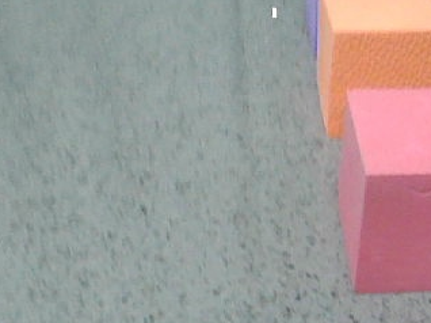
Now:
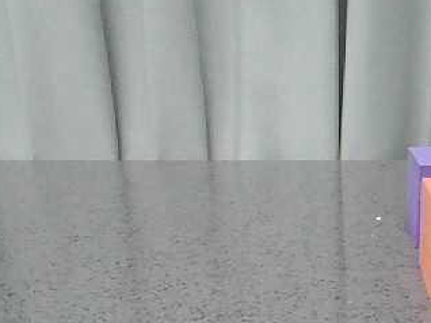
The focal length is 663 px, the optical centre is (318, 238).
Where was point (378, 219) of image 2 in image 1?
[274, 13]
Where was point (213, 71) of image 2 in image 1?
out of view
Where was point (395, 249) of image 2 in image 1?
[291, 59]
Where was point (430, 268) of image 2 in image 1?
[326, 96]
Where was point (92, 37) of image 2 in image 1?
out of view
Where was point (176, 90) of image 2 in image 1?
out of view
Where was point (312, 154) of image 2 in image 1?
out of view
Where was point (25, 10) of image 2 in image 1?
out of view
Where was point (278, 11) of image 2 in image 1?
out of view
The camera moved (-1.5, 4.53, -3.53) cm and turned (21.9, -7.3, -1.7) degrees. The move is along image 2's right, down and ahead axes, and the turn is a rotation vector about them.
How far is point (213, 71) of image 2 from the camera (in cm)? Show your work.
Match in image 1: out of view, so can't triangulate
Depth by eye ≈ 70.3 cm
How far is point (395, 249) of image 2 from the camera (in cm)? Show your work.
Match in image 1: (291, 59)
Lens distortion: small
Without the rotation = (291, 59) rotated by (-21.9, 7.3, 1.7) degrees = (378, 318)
Shift in y = 318 − 249 = 69 px
Pixels from centre = 318 − 238 = 80 px
Depth = (focal length × move down − pixels from centre × move ahead) ÷ shift = (663 × 4.53 − 80 × (-3.53)) ÷ 69 = (3003.39 − (-282.4)) ÷ 69 = 3285.79 ÷ 69 = 47.6 cm
